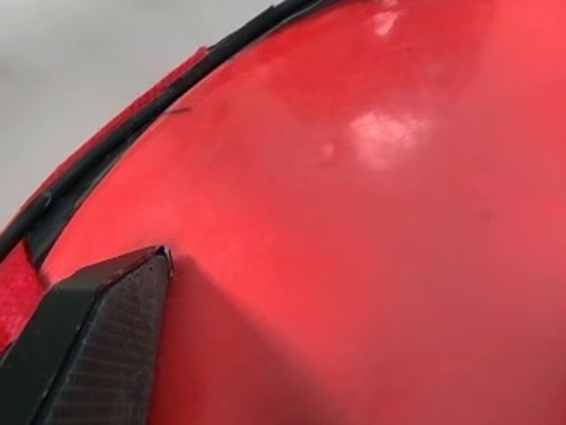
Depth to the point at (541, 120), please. 11.2 centimeters.
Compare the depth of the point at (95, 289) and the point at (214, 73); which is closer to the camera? The point at (95, 289).
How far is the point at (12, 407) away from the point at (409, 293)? 5.9 centimeters.
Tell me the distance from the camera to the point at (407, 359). 9.6 centimeters.
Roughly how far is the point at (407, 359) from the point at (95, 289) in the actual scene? 4.6 centimeters.
